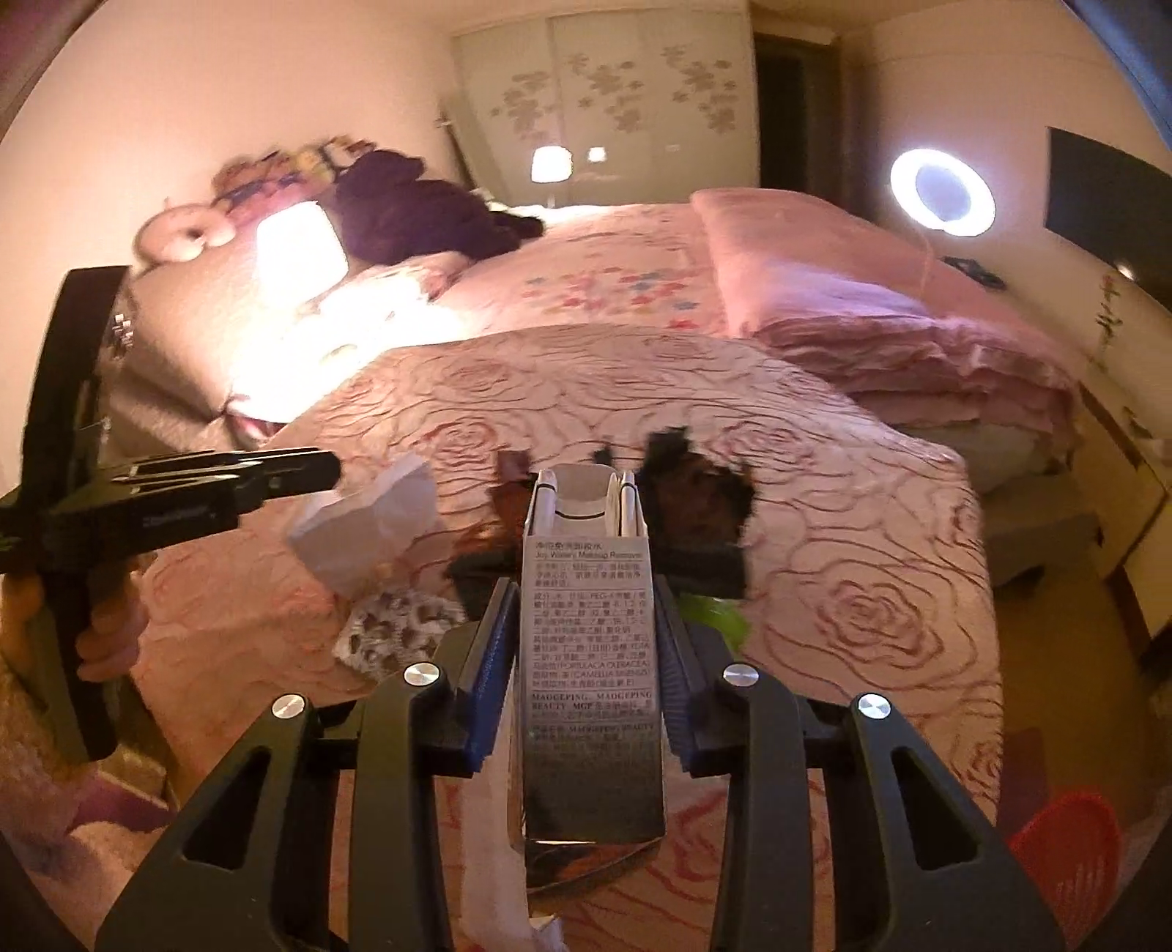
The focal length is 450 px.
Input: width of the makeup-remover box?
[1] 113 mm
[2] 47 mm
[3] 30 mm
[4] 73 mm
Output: [3] 30 mm
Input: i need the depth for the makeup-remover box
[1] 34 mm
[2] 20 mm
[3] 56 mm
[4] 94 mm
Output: [4] 94 mm
